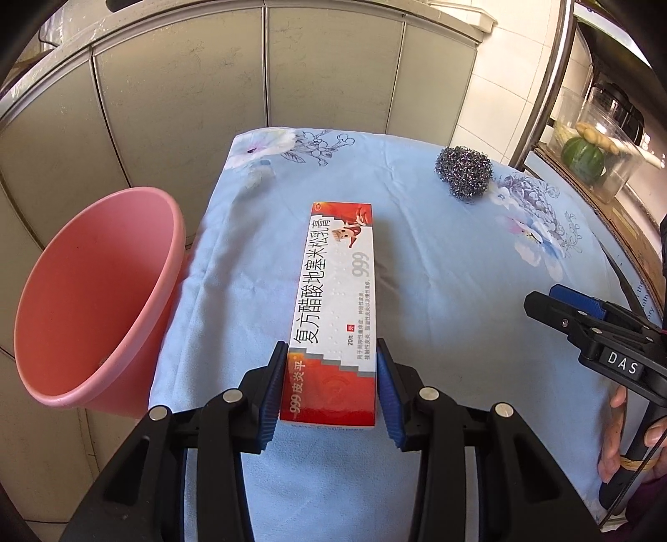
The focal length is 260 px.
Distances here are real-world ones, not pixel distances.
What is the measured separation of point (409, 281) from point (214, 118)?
23.96 inches

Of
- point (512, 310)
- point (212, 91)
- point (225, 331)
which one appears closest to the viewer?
point (225, 331)

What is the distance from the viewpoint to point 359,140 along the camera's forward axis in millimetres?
259

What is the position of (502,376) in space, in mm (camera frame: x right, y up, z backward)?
(111, -61, -133)

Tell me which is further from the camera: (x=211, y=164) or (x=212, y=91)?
(x=211, y=164)

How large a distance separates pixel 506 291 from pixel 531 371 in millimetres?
69

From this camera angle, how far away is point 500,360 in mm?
140

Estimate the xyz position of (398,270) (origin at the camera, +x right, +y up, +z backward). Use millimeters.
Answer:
(46, 8, -173)

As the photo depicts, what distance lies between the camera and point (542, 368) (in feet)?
0.446

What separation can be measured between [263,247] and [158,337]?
3.74 inches

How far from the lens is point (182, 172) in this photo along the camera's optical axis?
0.548 metres

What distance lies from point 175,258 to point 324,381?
0.125m

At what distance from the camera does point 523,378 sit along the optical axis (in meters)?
0.132

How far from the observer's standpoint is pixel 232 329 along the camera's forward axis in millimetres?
139

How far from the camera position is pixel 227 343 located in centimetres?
13.3

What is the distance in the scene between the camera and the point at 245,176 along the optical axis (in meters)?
0.209

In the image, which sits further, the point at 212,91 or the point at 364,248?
the point at 212,91

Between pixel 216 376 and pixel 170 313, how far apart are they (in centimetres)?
5.4

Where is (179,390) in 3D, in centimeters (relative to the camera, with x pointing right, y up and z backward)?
(-7.7, -5.4, -10.6)

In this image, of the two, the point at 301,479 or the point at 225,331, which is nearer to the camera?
the point at 301,479

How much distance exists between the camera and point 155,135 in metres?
0.426

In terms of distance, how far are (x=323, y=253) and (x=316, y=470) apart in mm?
115

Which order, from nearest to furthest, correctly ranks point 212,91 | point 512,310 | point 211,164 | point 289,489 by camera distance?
point 289,489
point 512,310
point 212,91
point 211,164
